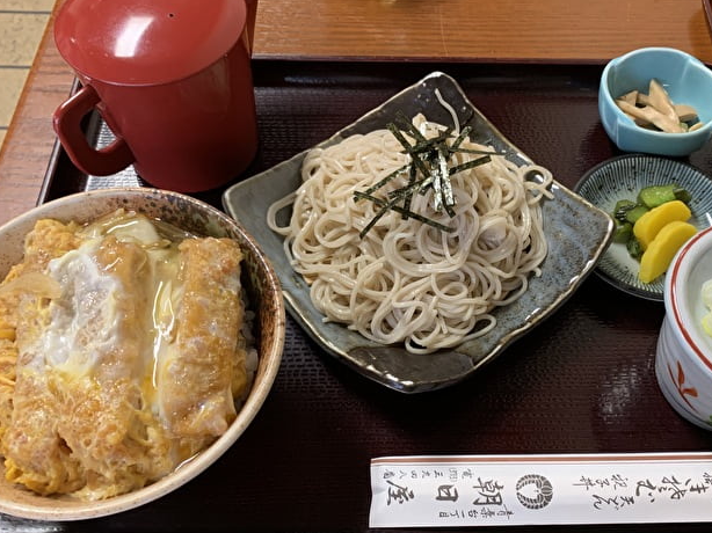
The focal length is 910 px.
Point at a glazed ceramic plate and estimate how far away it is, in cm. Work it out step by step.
Pixel: (515, 319)
Opposite edges: (226, 207), (591, 267)
Apparent span = sqrt((591 - 226)^2 + (267 - 207)^2) = 370 px
Physical span ≈ 17.5 cm
Depth = focal length * physical span / apparent span = 910 * 17.5 / 370 = 43.0 cm
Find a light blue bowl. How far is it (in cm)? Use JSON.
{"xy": [680, 90], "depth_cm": 49.7}
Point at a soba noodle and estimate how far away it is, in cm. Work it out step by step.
Pixel: (412, 250)
Opposite edges: (270, 227), (544, 253)
Apparent span = sqrt((544 - 270)^2 + (253 - 227)^2) = 275 px
Physical span ≈ 13.4 cm
Depth = focal length * physical span / apparent span = 910 * 13.4 / 275 = 44.3 cm
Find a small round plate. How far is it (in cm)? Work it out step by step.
Pixel: (629, 188)
Opposite edges: (596, 268), (696, 168)
Apparent span = sqrt((696 - 596)^2 + (268 - 168)^2) = 141 px
Physical span ≈ 7.2 cm
Depth = focal length * physical span / apparent span = 910 * 7.2 / 141 = 46.5 cm
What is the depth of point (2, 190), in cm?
46.1
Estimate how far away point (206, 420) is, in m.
0.340
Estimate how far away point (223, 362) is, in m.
0.350
